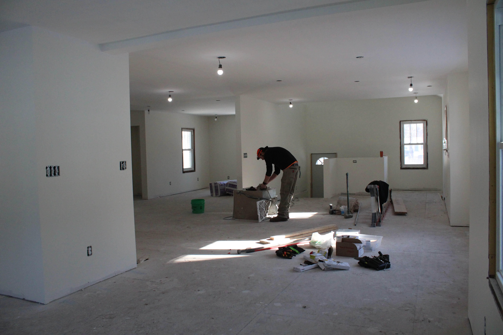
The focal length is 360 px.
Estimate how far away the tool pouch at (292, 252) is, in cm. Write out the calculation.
Edges: (276, 254), (304, 249)
Physical size ~ 36.8 cm
Apparent size = sqrt((304 - 276)**2 + (254 - 249)**2) = 28 px
Distance from the camera = focal length * physical size / apparent size = 360 * 36.8 / 28 = 473.1 cm
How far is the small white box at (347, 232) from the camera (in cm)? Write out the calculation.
Edges: (335, 232), (360, 230)
Physical size ~ 35.6 cm
Apparent size = sqrt((360 - 335)**2 + (232 - 230)**2) = 25 px
Distance from the camera = focal length * physical size / apparent size = 360 * 35.6 / 25 = 512.6 cm
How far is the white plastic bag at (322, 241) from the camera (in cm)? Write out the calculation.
Edges: (309, 242), (331, 242)
Physical size ~ 30.3 cm
Apparent size = 331 - 309 = 22 px
Distance from the camera = focal length * physical size / apparent size = 360 * 30.3 / 22 = 495.8 cm
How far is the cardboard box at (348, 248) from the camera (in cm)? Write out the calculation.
Edges: (335, 247), (363, 249)
Physical size ~ 34.8 cm
Apparent size = sqrt((363 - 335)**2 + (249 - 247)**2) = 28 px
Distance from the camera = focal length * physical size / apparent size = 360 * 34.8 / 28 = 447.4 cm
